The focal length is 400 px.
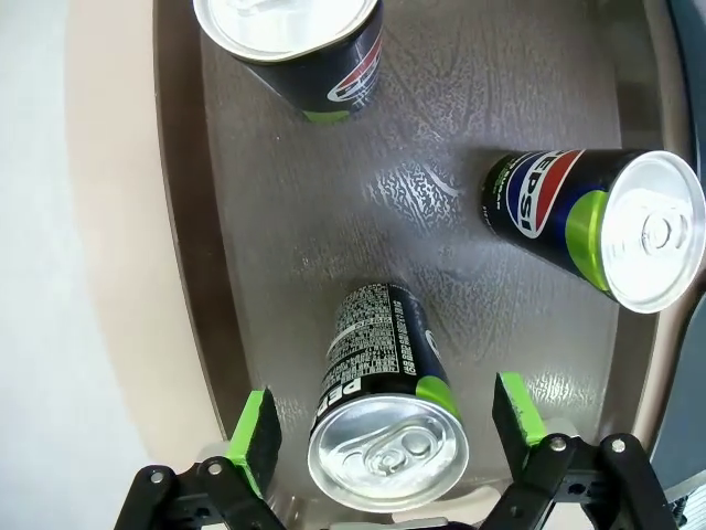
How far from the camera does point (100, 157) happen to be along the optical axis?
0.699 ft

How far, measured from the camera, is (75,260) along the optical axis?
0.760ft

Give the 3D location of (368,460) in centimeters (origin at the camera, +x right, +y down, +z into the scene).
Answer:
(0.5, 6.0, 11.6)

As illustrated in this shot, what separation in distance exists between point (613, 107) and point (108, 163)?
317mm

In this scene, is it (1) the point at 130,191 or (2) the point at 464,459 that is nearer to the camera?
(2) the point at 464,459

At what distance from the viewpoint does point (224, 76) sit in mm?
197

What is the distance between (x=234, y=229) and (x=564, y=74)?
0.699 feet

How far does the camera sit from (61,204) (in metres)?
0.22

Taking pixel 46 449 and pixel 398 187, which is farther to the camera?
pixel 46 449

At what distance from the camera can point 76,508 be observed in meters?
0.31

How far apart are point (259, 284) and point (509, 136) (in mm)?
165

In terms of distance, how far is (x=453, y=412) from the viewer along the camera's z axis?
115 millimetres

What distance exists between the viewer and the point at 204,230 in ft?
0.69

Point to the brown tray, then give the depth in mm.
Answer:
[332, 254], 222 mm

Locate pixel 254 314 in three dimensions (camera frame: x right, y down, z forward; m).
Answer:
(-0.059, 0.026, 0.232)

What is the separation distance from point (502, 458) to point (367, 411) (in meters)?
0.20

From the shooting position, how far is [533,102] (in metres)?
0.20

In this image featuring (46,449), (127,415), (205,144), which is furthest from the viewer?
(46,449)
